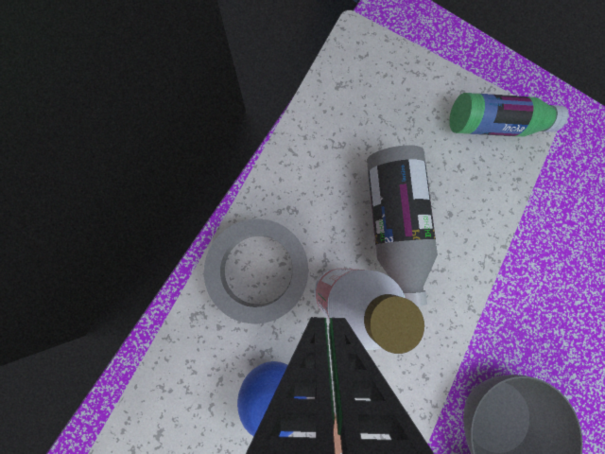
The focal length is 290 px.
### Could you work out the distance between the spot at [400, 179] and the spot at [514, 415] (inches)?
11.6 inches

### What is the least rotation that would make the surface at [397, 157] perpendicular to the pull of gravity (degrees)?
18 deg

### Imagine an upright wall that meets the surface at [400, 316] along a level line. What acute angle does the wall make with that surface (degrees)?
90 deg

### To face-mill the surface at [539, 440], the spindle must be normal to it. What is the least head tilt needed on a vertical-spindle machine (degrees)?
59 deg

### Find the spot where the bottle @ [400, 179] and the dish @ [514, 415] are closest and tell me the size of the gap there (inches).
3.9 inches

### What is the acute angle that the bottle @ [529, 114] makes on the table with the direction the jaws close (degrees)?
0 deg

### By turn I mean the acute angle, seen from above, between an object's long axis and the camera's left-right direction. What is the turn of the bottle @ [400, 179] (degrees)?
86 deg

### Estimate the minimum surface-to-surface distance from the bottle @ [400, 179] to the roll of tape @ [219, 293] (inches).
2.9 inches

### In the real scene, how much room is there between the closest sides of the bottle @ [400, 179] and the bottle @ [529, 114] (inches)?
2.5 inches

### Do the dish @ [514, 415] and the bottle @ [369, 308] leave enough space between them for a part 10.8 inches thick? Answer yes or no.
no

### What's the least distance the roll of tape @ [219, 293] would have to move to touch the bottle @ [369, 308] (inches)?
0.5 inches

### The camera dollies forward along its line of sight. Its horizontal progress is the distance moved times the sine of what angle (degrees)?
8 deg

